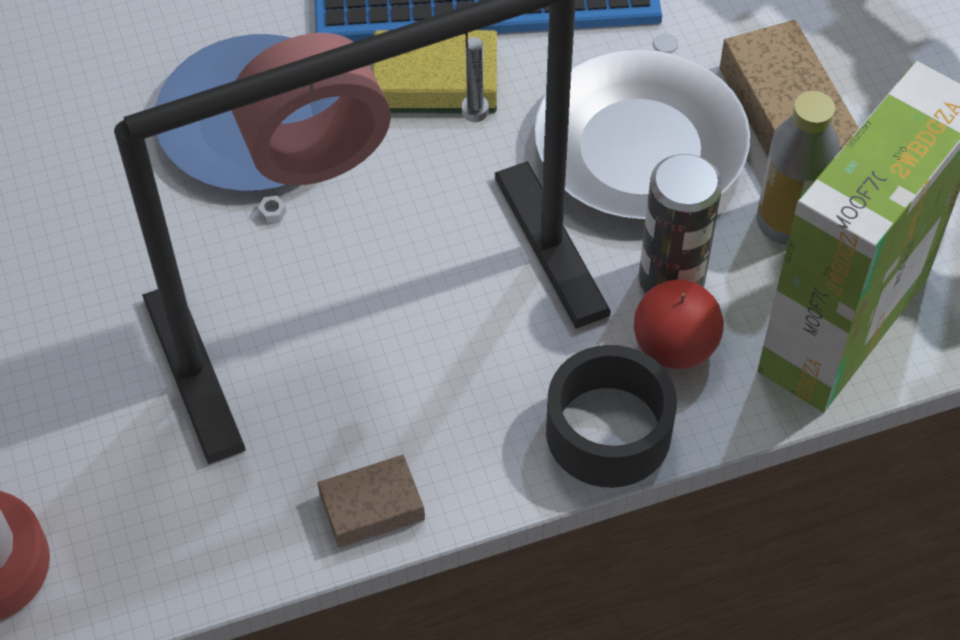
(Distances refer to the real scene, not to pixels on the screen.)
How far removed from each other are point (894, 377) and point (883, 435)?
2.982 feet

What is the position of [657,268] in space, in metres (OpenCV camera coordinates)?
(0.136, -0.039, 1.400)

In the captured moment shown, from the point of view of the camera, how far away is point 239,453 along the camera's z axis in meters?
1.370

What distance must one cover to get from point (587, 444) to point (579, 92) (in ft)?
1.171

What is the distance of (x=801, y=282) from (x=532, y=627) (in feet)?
3.168

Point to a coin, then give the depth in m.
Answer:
(666, 43), 1.582 m

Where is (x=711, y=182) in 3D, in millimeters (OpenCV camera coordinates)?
(170, -101, 1337)

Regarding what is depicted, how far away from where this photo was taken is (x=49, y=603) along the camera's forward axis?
130.6cm

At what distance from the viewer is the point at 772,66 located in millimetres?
1519

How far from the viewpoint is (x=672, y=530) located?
87.31 inches

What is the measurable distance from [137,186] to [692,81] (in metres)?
0.546

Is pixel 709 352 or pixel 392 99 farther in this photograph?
pixel 392 99

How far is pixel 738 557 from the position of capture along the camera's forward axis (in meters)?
2.198

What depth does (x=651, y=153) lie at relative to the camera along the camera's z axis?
4.971 feet

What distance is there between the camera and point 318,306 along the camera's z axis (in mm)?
1441

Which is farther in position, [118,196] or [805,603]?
[805,603]

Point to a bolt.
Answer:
[474,83]

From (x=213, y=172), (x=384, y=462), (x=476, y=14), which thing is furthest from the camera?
(x=213, y=172)

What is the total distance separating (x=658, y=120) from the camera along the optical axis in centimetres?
153.4
